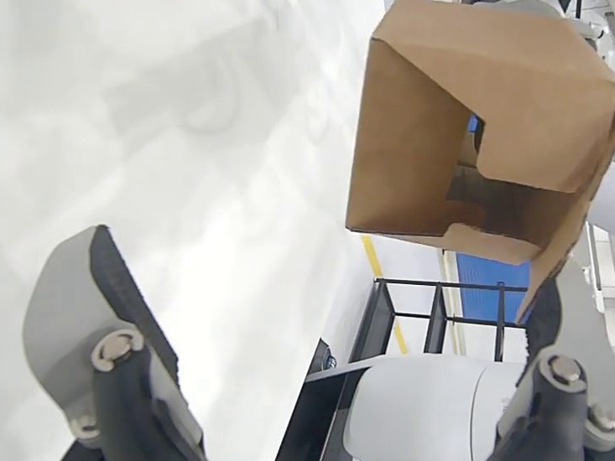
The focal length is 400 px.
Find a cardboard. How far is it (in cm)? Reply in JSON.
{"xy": [443, 64], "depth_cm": 12.3}
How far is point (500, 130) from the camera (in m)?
0.126
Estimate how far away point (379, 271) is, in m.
2.468
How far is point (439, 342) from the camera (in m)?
2.163
